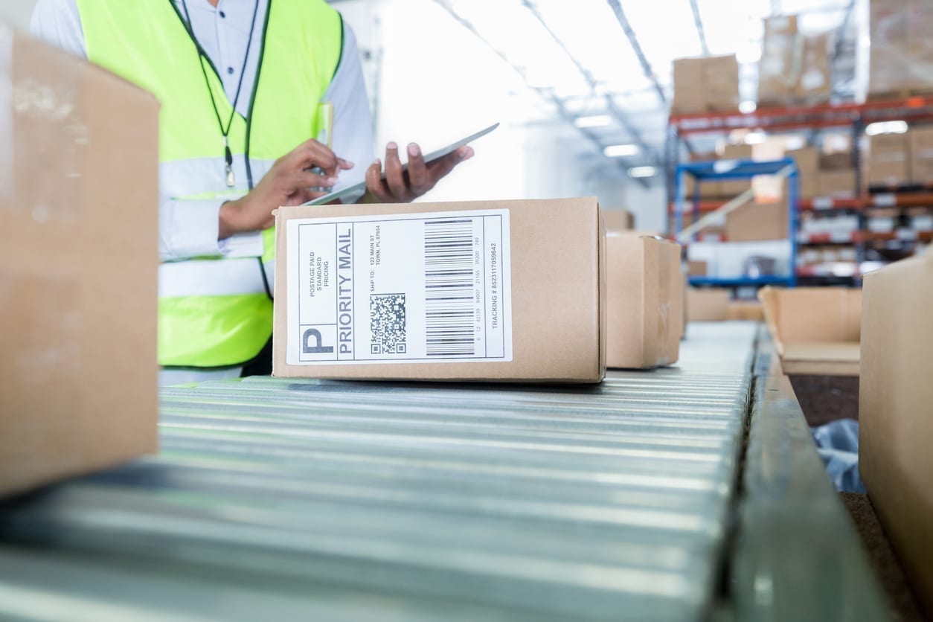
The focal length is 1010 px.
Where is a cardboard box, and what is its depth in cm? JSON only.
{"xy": [440, 304], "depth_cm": 71.5}
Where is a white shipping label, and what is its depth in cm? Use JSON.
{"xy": [399, 288], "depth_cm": 72.0}
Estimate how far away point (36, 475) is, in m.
0.443
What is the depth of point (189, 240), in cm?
99.3
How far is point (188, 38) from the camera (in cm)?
101.2
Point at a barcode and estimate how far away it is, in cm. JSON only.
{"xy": [449, 287], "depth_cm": 71.3}
